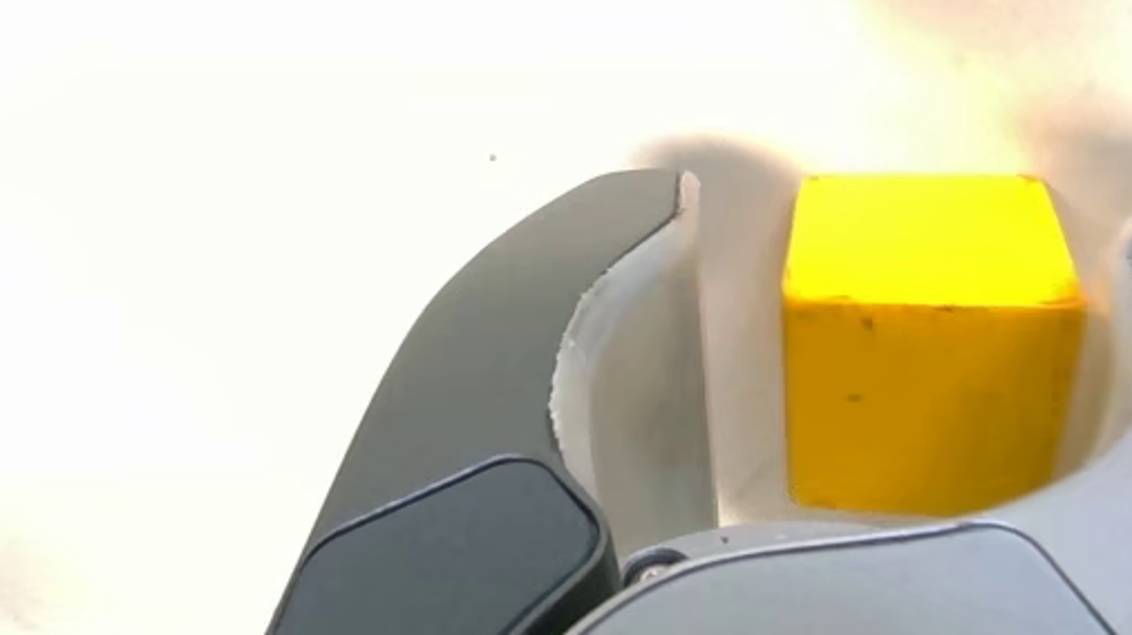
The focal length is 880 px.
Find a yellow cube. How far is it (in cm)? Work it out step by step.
Pixel: (934, 305)
Opposite edges: (784, 345), (1079, 345)
Span in the image = 1079 - 784 = 295 px
True span ≈ 3.8 cm
Distance = focal length · true span / span in the image = 880 · 3.8 / 295 = 11.3 cm
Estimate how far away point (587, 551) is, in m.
0.07
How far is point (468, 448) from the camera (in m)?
0.07
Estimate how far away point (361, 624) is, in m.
0.06
